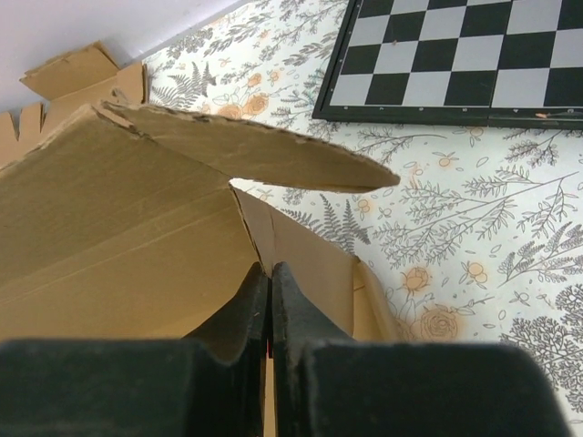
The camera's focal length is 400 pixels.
[request] Say whether the spot at pixel 548,44 is located less than 0.6 meters from the camera that shot this. (yes/no)
[reply] yes
[request] How far back from the lens is the spot at pixel 496,90?
[reply] about 0.330 meters
[request] Ranking the spot at pixel 447,162 and the spot at pixel 1,121 by distance from the camera, which comes out farther?
[reply] the spot at pixel 1,121
[request] Estimate the distance between the camera and the spot at pixel 534,27.
[reply] about 0.336 meters
[request] What distance is the spot at pixel 311,221 from the camera at?
[reply] about 0.381 meters
[request] Say whether the spot at pixel 357,96 is located less than 0.8 meters from the camera that shot this. (yes/no)
[reply] yes
[request] Distance of the spot at pixel 447,162 relative to the spot at pixel 1,121?
[reply] about 0.743 meters
[request] What is the true 3D distance from the spot at pixel 311,221 to the spot at pixel 548,44?
[reply] about 0.243 meters
